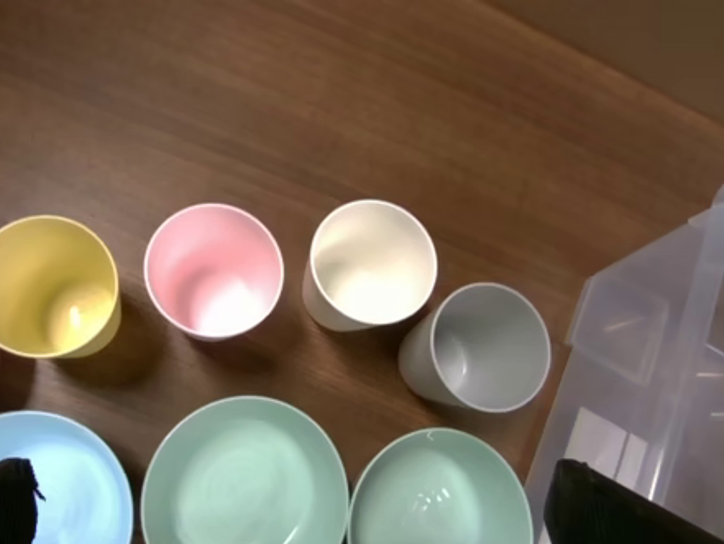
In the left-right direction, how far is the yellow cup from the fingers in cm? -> Probably 16 centimeters to the left.
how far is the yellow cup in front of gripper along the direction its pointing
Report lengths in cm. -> That'd be 24 centimeters.
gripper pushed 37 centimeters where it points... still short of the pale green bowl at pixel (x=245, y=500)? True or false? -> false
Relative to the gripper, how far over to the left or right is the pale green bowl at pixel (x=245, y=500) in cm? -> 3 centimeters to the left, approximately.
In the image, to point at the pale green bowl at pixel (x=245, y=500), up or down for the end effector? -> Down, in the image.
